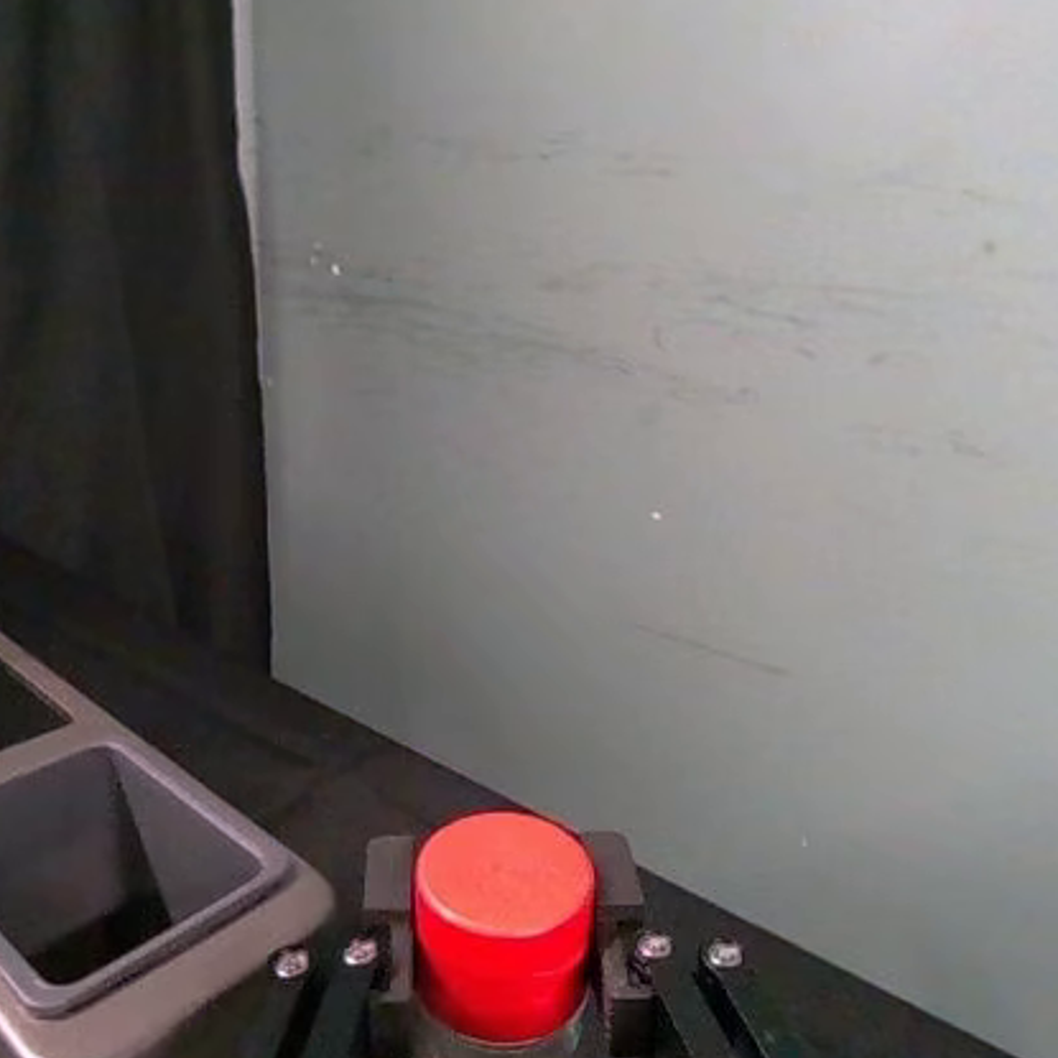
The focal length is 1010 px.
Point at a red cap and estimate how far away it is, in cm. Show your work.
Pixel: (503, 885)
Edge pixels: (504, 811), (504, 1043)
Size in pixels = 1043 - 811 = 232 px
Real size ~ 3.0 cm
Distance = focal length * real size / size in pixels = 1010 * 3.0 / 232 = 13.1 cm
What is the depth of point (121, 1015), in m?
0.16
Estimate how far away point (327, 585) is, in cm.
98.5
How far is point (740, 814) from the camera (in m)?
0.75
